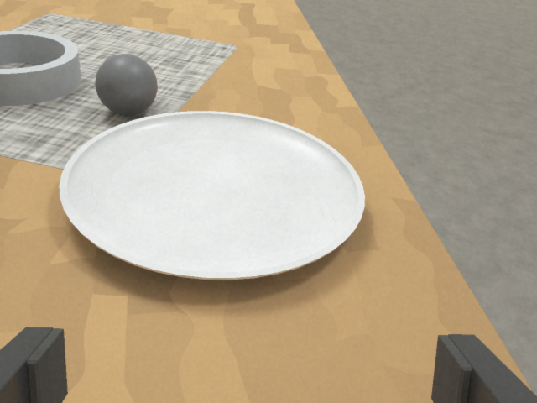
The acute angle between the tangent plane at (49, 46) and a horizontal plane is 90°.
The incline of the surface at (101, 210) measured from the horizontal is 18°.
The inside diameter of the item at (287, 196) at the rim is 16 centimetres.
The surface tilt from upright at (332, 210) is 70°.
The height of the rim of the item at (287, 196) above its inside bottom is 1 centimetre.
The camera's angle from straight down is 55°.
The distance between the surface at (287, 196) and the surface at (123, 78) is 14 centimetres.
